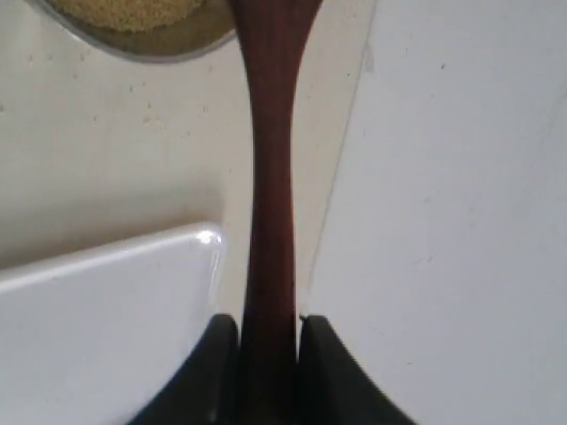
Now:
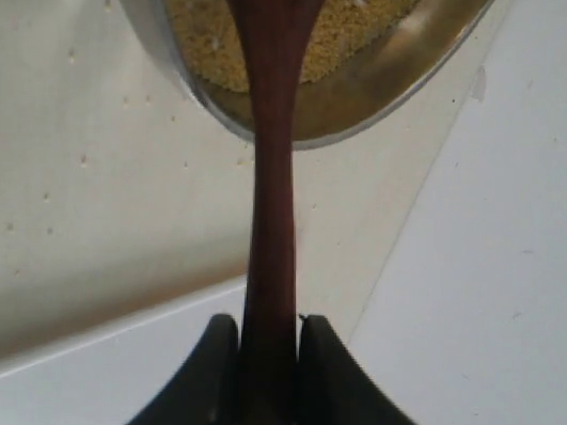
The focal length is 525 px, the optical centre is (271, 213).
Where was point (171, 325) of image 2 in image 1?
[110, 276]
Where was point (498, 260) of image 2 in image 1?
[410, 210]
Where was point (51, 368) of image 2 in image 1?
[1, 307]
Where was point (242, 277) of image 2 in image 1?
[173, 233]
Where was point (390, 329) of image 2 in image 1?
[337, 297]
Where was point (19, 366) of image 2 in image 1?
out of view
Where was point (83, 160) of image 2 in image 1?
[1, 109]
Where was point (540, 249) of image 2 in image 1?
[440, 192]
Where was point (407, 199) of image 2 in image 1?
[329, 169]
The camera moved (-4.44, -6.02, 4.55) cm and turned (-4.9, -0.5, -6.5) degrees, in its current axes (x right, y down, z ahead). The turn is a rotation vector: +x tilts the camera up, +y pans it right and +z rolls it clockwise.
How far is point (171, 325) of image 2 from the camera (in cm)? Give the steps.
Match in image 1: (110, 276)
Lens distortion: small
Without the rotation = (110, 276) rotated by (4.9, 0.5, 6.5) degrees = (112, 213)
Disparity in y = 213 - 325 = -112 px
Pixels from centre = 213 - 213 = 0 px
Depth = (focal length * move down - pixels from centre * move ahead) / disparity = (525 * (-6.02) - 0 * 4.55) / (-112) = (-3160.5 - 0) / (-112) = -3160.5 / (-112) = 28.2 cm
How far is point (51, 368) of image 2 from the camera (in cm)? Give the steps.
Match in image 1: (1, 307)
Lens distortion: small
Without the rotation = (1, 307) rotated by (4.9, 0.5, 6.5) degrees = (3, 231)
Disparity in y = 231 - 368 = -137 px
Pixels from centre = 231 - 213 = 18 px
Depth = (focal length * move down - pixels from centre * move ahead) / disparity = (525 * (-6.02) - 18 * 4.55) / (-137) = (-3160.5 - 81.9) / (-137) = -3242.4 / (-137) = 23.7 cm
